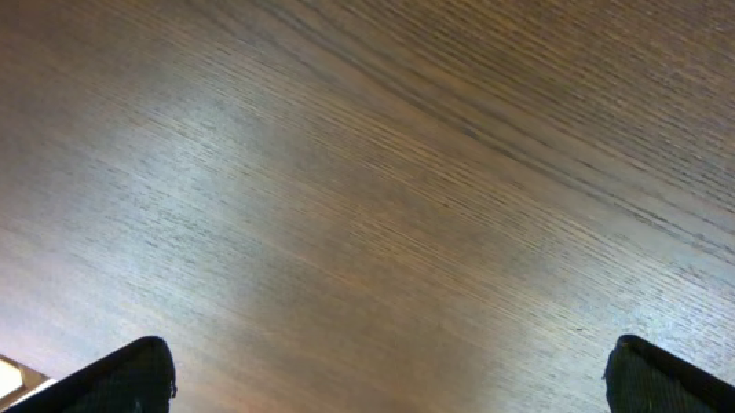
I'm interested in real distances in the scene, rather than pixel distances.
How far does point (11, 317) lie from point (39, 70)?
0.859 feet

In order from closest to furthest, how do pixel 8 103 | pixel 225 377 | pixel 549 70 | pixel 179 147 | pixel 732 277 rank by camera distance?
pixel 549 70 < pixel 732 277 < pixel 179 147 < pixel 8 103 < pixel 225 377

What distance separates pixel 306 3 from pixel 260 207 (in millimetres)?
106

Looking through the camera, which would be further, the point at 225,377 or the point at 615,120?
the point at 225,377

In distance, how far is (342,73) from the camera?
7.23 inches

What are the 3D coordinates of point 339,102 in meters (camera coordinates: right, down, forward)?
(-0.012, -0.044, 0.191)

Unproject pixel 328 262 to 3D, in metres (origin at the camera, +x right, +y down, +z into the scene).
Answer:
(-0.021, 0.030, 0.244)

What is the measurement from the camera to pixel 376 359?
27.8cm

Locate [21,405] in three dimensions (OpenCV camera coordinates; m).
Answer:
(-0.051, 0.029, 0.069)

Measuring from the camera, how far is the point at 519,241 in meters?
0.201

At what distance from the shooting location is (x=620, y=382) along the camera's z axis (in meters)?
0.089

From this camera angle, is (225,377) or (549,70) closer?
(549,70)

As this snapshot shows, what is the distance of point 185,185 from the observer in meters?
0.245

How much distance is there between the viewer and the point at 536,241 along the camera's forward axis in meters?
0.198

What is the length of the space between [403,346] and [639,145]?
16.7 centimetres

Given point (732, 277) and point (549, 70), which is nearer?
point (549, 70)

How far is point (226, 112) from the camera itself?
0.693 ft

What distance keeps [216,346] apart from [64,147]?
0.159 meters

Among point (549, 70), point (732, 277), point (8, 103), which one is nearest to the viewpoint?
point (549, 70)

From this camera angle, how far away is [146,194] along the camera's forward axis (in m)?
0.258

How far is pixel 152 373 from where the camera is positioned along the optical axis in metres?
0.091

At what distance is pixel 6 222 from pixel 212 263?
15.9 cm

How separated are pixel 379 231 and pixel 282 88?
0.266 feet
